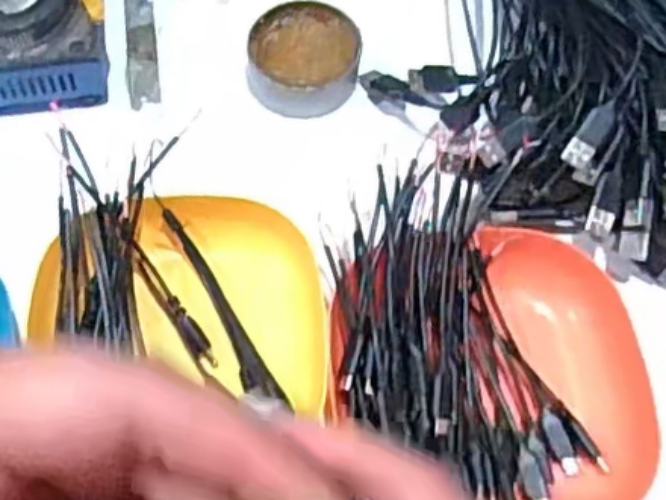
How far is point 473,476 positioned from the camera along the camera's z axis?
15.97 inches

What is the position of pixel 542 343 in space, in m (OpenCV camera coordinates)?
(0.098, 0.043, 0.436)

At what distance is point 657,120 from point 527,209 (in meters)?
0.07

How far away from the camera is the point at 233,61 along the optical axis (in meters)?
0.51

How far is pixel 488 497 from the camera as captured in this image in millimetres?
402

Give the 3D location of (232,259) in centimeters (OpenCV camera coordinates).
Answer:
(-5.1, 0.5, 44.3)

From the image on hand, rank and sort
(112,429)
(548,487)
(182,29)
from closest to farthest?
1. (112,429)
2. (548,487)
3. (182,29)

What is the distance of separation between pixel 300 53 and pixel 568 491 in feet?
0.85

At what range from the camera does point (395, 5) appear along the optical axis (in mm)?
533

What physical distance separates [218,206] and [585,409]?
0.20 metres

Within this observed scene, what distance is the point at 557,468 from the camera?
1.356 feet

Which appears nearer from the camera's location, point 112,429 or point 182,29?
point 112,429

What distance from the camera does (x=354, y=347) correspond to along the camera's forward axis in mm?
410

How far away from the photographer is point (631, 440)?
40.8 cm

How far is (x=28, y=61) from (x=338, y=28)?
0.574 feet

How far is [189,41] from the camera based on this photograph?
515 millimetres

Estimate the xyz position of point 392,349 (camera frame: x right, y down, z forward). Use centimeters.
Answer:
(2.6, 4.5, 41.3)

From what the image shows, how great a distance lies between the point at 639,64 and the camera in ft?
1.48

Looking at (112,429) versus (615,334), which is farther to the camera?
(615,334)

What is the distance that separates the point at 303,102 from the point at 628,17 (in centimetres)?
17.2

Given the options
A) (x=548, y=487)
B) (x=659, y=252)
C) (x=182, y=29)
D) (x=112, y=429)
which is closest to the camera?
(x=112, y=429)

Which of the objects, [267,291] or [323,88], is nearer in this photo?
[267,291]

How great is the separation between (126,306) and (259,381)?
0.07 m
